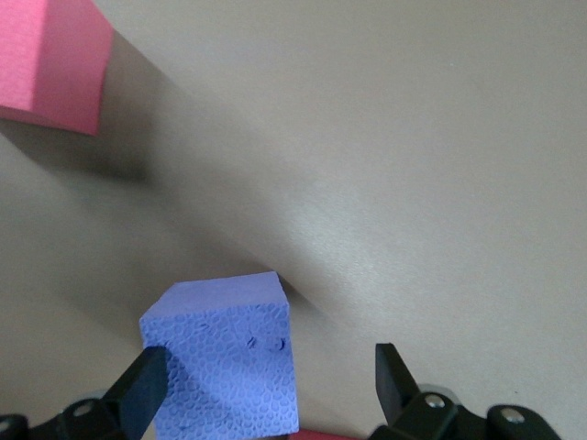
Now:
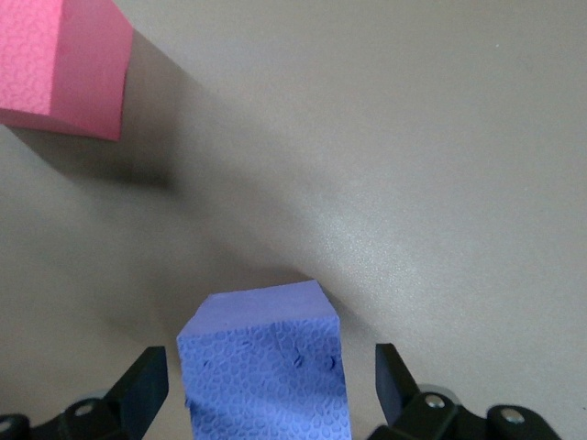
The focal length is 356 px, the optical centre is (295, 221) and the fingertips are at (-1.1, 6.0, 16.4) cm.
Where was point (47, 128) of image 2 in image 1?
[27, 122]
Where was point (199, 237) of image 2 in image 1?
[171, 229]
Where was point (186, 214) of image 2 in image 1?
[160, 207]
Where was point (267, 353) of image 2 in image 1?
[223, 334]
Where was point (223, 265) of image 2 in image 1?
[193, 256]
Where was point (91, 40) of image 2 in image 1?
[72, 40]
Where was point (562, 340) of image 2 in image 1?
[500, 331]
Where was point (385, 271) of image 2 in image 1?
[344, 266]
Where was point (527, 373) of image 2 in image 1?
[469, 361]
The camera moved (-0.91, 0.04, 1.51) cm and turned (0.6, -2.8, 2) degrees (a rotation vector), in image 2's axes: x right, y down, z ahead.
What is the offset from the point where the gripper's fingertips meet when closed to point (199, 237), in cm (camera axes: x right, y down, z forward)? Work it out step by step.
In image 1: (171, 229)
Lens distortion: small
With the camera's turn undone = (171, 229) rotated by (-0.6, 2.8, -2) degrees = (191, 237)
Shift in x = 191 - 199 = -8 px, too small to triangulate
Depth ≈ 18.7 cm
Right of the camera = (x - centre x) · depth / focal length = (199 - 295) · 18.7 / 356 = -5.0 cm
Down from the camera = (y - centre y) · depth / focal length = (237 - 221) · 18.7 / 356 = 0.8 cm
From the fingertips = (right, down, depth) - fingertips = (-5.0, 0.8, 18.7) - (-1.1, 6.0, 16.4) = (-3.9, -5.2, 2.3) cm
Between the fingers? no
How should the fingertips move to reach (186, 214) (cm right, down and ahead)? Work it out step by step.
In image 1: (160, 207)
Lens distortion: small
With the camera's turn undone = (160, 207) rotated by (-0.6, 2.8, -2) degrees = (179, 215)
Shift in x = 179 - 186 = -7 px, too small to triangulate
Depth ≈ 18.6 cm
Right of the camera = (x - centre x) · depth / focal length = (186 - 295) · 18.6 / 356 = -5.7 cm
Down from the camera = (y - centre y) · depth / focal length = (214 - 221) · 18.6 / 356 = -0.4 cm
From the fingertips = (right, down, depth) - fingertips = (-5.7, -0.4, 18.6) - (-1.1, 6.0, 16.4) = (-4.6, -6.4, 2.2) cm
Between the fingers? no
